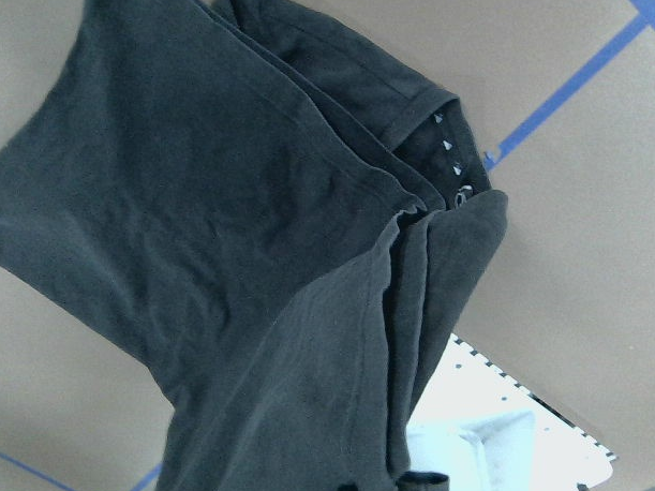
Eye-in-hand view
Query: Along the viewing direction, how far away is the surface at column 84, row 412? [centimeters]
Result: 54.6
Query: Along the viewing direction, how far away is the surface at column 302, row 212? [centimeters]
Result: 37.9
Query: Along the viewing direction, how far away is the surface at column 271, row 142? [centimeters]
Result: 35.5
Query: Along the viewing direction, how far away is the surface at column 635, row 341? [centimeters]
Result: 43.0
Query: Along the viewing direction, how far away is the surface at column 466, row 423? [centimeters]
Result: 48.7
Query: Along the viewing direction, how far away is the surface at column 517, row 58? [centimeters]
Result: 32.4
